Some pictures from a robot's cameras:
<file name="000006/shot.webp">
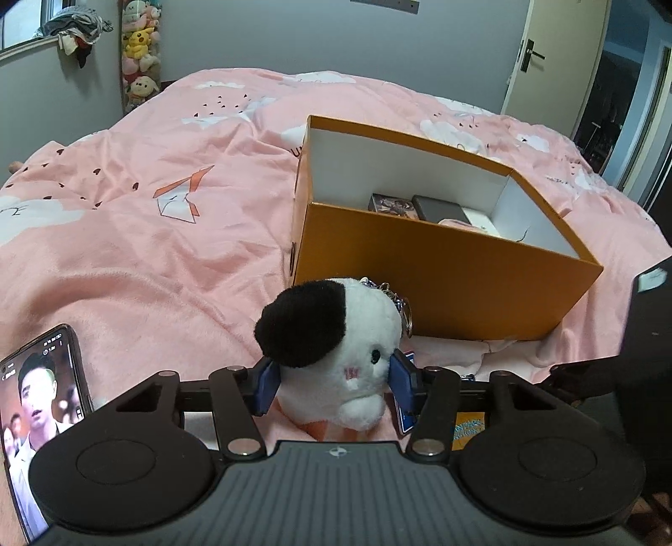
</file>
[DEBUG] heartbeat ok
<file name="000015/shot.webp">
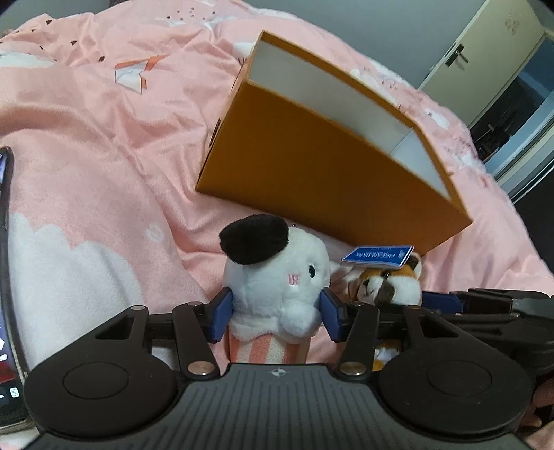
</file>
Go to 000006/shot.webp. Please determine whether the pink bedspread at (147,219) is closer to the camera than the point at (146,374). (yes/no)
no

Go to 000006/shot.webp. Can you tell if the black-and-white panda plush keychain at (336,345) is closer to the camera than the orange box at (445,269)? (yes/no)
yes

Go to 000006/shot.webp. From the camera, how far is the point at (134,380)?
12.5 centimeters

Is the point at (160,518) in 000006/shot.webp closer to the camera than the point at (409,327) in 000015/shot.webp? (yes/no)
yes

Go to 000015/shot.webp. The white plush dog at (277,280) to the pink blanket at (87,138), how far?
15.6 centimeters

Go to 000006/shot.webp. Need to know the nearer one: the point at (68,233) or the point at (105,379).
the point at (105,379)

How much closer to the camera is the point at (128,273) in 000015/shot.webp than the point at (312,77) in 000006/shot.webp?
72.8 centimeters

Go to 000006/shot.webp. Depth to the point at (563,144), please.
82.9 centimeters

